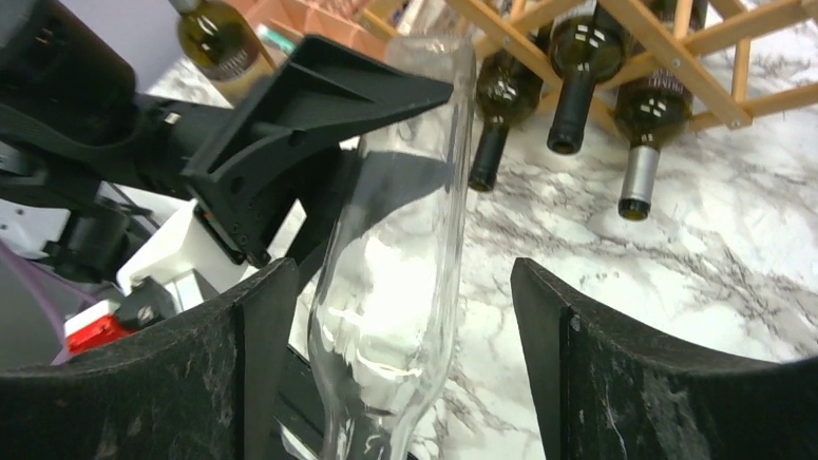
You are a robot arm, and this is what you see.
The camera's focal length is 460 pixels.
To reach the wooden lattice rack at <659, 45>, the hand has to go right.
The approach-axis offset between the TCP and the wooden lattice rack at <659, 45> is 28 centimeters.
